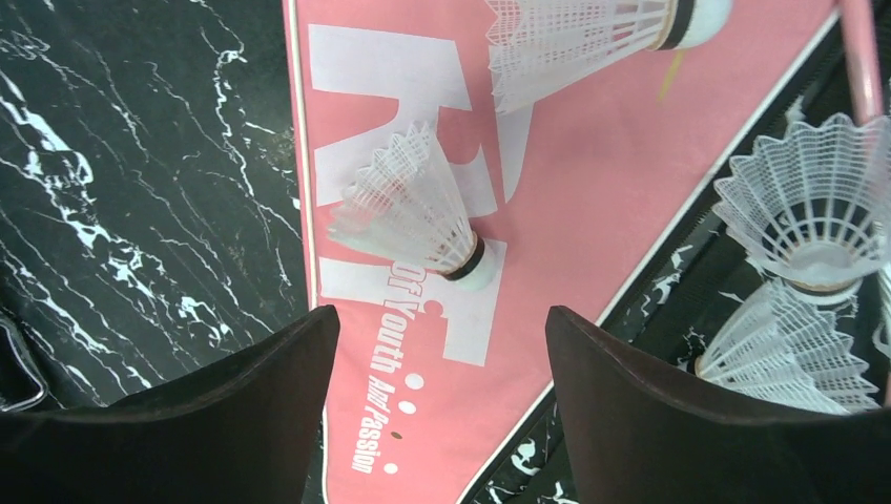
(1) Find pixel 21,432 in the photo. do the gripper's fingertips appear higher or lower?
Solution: higher
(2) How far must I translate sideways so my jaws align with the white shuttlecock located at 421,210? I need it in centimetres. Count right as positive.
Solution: -1.0
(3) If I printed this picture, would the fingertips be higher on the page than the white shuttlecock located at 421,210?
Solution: no
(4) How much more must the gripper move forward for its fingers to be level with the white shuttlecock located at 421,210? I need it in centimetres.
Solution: 7.1
